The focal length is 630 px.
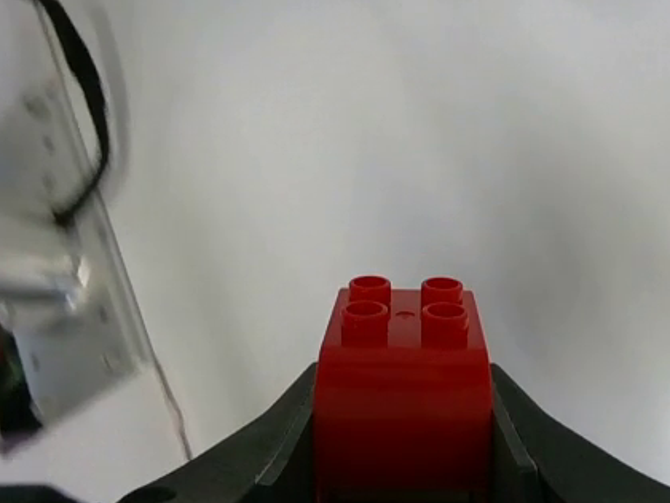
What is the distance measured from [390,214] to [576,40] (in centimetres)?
11.4

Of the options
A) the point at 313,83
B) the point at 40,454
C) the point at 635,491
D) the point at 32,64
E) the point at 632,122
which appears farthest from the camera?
the point at 32,64

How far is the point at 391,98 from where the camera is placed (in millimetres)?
310

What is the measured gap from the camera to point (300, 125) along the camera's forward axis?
0.33 meters

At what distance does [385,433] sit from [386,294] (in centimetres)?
3.8

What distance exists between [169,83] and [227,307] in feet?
0.46

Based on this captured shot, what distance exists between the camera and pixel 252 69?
1.170 feet

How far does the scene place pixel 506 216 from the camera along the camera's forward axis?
0.27m

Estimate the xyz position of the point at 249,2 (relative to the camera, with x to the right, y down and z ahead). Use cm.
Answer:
(-4.6, -13.8, 36.6)

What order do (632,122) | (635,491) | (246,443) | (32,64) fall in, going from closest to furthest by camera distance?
(635,491) → (246,443) → (632,122) → (32,64)

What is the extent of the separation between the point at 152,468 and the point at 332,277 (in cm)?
14.5

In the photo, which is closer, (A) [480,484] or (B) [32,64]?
(A) [480,484]

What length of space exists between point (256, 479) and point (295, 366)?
0.765ft

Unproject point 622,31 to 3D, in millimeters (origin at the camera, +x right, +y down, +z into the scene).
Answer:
(123, -95, 260)

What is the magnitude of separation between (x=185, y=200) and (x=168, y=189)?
1.5 cm

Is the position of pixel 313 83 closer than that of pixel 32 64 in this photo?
Yes

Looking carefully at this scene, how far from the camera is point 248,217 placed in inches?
13.45

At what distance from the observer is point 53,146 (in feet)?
1.35

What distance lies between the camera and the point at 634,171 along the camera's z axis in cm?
24.8

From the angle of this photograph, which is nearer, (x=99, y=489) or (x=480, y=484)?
(x=480, y=484)

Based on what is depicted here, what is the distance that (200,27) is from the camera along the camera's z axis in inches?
15.02

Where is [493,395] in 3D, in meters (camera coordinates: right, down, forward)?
(0.030, 0.027, 0.114)

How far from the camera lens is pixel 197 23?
0.38 meters
